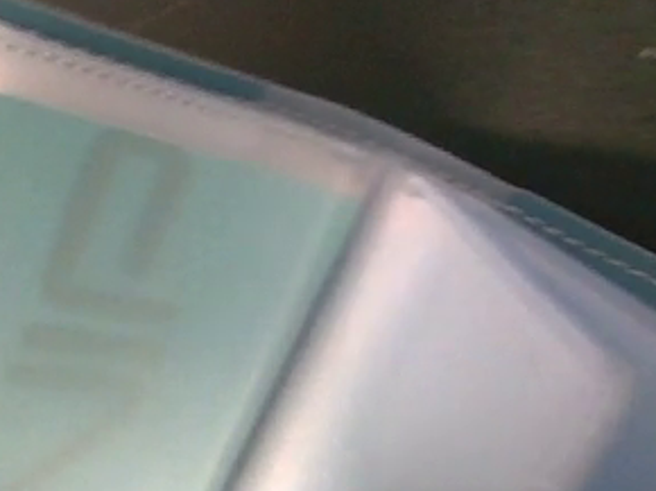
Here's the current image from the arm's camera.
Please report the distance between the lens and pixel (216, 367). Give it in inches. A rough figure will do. Somewhere near 4 in.
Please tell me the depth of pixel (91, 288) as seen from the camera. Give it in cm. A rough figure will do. That's 10 cm.
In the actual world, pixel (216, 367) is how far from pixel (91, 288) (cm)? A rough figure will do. That's roughly 2 cm.
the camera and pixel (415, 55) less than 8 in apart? yep
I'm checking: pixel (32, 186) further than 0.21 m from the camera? nope
